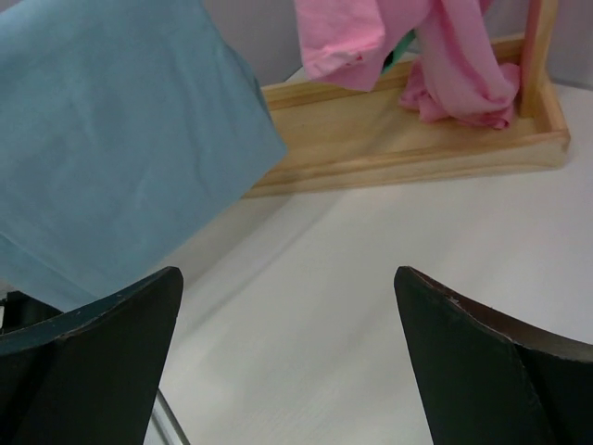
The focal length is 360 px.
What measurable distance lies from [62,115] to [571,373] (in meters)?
0.359

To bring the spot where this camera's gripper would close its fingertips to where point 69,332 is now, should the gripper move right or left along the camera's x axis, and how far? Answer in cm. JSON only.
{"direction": "left", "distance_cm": 4.8}

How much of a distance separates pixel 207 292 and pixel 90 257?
0.204 meters

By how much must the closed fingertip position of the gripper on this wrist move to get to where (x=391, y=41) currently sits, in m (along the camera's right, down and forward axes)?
(0.070, -0.150, 0.104)

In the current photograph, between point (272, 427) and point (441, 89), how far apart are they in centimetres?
41.8

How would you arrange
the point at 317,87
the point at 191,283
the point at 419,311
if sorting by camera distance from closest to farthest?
the point at 419,311
the point at 191,283
the point at 317,87

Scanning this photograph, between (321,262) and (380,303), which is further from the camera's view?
(321,262)

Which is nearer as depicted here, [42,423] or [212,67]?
[42,423]

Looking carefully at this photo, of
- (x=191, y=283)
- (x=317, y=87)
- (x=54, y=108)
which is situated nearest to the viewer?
(x=54, y=108)

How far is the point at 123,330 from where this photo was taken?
0.324ft

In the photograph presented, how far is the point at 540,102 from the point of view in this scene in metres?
0.467

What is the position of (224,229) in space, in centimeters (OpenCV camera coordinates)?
(-11.7, 0.6, 59.2)

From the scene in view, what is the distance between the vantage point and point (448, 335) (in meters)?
0.100

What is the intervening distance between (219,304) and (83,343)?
1.456ft

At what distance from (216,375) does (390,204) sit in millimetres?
324

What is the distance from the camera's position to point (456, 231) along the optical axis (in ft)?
1.496

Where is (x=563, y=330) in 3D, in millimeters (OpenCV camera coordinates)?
(266, 104, 356)

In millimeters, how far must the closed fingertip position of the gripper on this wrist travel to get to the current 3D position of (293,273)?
354

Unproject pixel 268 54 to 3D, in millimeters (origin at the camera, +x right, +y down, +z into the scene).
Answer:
(-64, -389, 820)

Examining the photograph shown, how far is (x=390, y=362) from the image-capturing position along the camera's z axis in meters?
0.393

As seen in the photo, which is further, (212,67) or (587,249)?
(587,249)

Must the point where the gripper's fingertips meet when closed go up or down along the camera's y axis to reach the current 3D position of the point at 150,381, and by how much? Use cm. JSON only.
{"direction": "down", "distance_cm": 3.1}

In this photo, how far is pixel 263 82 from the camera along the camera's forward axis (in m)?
0.847

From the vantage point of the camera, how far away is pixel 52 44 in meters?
0.287

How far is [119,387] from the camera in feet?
0.317

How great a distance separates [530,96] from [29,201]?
1.930 feet

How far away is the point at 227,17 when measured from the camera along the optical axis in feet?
2.373
